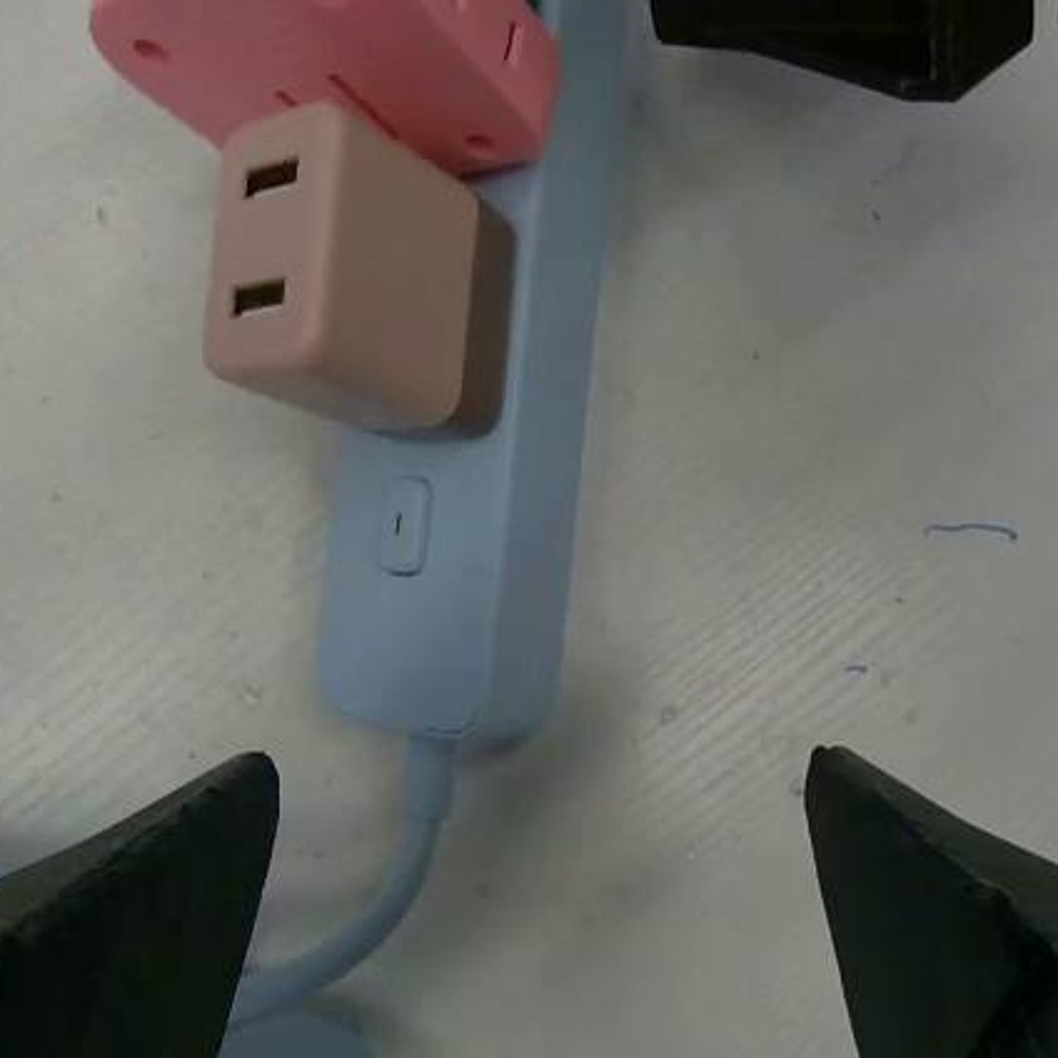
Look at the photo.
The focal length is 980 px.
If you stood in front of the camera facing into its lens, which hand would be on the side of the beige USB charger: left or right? Right.
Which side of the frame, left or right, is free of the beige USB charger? Right.
